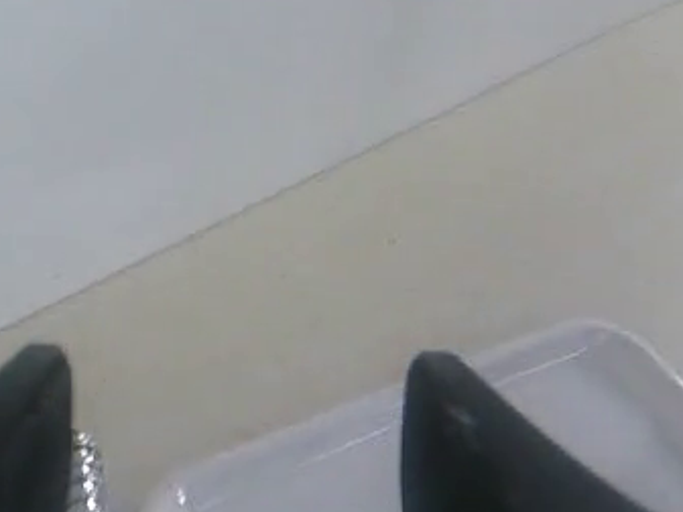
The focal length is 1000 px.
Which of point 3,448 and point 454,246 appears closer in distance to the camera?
point 3,448

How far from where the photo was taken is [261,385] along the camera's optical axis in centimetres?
43.5

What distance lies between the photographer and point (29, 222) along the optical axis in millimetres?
386

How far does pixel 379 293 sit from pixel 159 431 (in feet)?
0.438

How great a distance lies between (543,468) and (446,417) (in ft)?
0.044

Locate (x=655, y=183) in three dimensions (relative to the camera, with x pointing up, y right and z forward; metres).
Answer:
(0.042, 0.179, 0.592)

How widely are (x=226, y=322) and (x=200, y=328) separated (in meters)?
0.013

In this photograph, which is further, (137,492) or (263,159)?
(263,159)

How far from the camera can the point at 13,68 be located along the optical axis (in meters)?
0.331

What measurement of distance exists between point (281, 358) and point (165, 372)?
2.06 inches

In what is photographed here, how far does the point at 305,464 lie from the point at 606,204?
0.832 ft

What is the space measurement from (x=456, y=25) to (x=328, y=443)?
0.247 m

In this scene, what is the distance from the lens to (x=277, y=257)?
49.2cm

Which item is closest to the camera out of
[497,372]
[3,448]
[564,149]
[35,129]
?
[3,448]

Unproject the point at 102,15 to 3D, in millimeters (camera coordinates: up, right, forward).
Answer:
(86, -85, 347)

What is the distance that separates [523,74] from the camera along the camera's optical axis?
0.646 meters

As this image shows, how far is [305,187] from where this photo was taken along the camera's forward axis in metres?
0.532

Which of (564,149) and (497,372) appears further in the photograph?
(564,149)

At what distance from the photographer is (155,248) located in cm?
46.9

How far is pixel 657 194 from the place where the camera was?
0.586 m

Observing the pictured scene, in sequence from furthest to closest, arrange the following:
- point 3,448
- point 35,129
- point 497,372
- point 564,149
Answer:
1. point 564,149
2. point 497,372
3. point 35,129
4. point 3,448

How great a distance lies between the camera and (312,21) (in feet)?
1.463

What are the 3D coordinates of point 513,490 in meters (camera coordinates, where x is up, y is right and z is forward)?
(-0.020, 0.015, 0.089)
